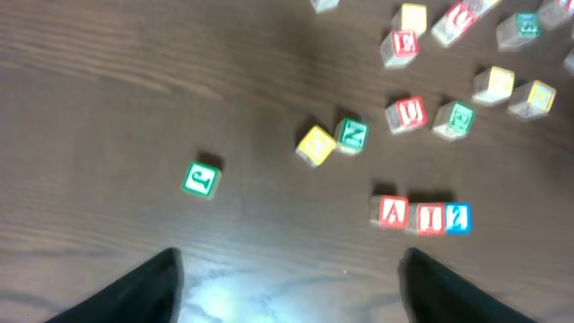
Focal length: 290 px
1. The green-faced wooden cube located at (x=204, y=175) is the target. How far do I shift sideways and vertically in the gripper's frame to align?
left: 0.085 meters, then down: 0.069 meters
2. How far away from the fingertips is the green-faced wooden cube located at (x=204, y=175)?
0.216 meters
